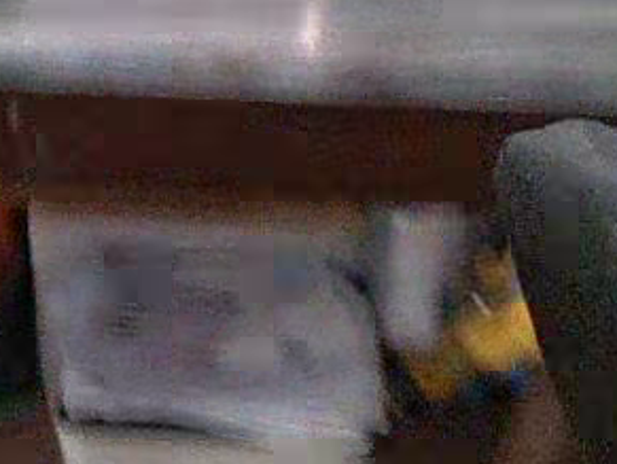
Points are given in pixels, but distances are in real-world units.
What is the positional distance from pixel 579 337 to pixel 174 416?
740 millimetres

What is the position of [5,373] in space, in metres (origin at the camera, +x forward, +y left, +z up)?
(1.069, 0.383, -0.180)

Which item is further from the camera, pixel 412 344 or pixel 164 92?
pixel 412 344

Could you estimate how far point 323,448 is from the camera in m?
0.821

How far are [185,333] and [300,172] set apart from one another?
49.7 cm

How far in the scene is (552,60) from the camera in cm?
38.1

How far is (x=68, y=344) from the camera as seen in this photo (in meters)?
0.826

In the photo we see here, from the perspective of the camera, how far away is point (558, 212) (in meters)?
0.092

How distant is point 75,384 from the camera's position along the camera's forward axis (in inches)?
31.32

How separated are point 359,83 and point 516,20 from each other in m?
0.107

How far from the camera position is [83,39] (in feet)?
1.179

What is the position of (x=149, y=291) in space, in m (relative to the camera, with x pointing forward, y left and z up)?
(0.887, 0.165, -0.061)

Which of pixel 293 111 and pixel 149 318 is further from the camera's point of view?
pixel 149 318

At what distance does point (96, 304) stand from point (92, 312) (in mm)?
11

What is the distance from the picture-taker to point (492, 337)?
881 millimetres

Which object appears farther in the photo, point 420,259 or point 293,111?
point 420,259

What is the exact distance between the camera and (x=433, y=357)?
966 millimetres

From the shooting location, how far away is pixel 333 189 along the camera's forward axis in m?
0.392

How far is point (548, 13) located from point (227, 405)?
495 millimetres

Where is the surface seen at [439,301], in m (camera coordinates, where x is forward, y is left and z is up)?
(0.936, -0.132, -0.069)

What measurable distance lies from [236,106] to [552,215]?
270 mm
